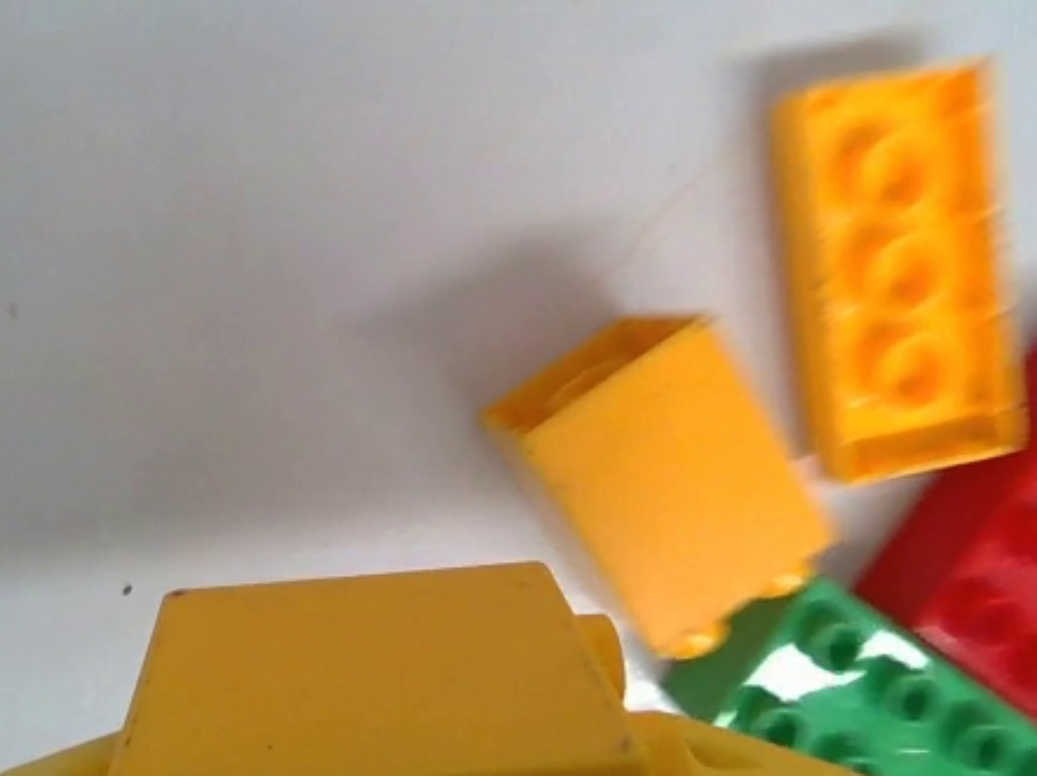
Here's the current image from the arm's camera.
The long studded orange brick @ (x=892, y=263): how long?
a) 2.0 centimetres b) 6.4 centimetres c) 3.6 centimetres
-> b
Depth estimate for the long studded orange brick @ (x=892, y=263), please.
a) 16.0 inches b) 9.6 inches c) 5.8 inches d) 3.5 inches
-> c
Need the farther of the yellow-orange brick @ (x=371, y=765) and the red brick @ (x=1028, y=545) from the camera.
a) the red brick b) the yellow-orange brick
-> a
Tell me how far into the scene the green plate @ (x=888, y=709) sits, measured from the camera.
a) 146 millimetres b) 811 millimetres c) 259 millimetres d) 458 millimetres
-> a
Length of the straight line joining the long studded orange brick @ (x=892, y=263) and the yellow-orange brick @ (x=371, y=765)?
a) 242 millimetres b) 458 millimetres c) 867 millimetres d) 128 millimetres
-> d
